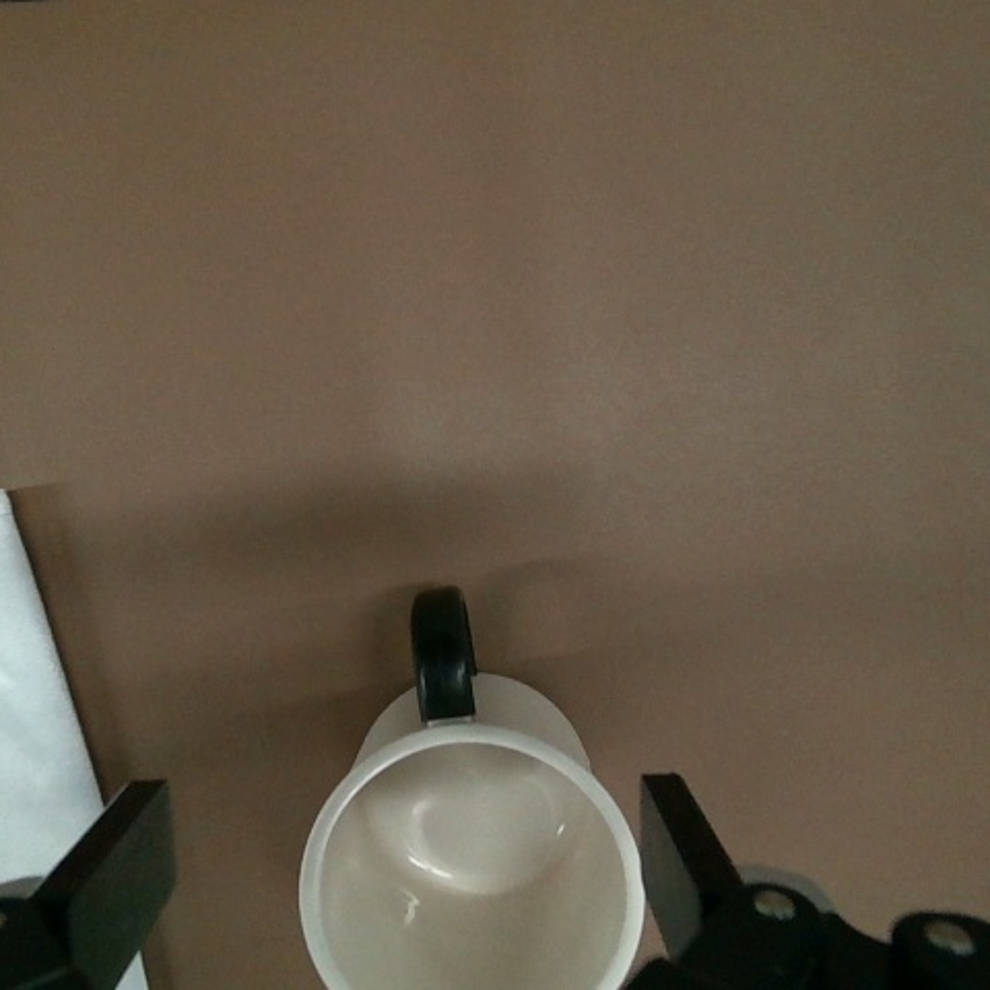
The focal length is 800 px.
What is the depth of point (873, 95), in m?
0.293
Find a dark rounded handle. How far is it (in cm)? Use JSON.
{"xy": [440, 617], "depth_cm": 24.3}
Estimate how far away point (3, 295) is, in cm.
30.1
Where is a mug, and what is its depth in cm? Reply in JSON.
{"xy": [471, 861], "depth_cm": 29.5}
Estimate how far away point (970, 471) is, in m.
0.296
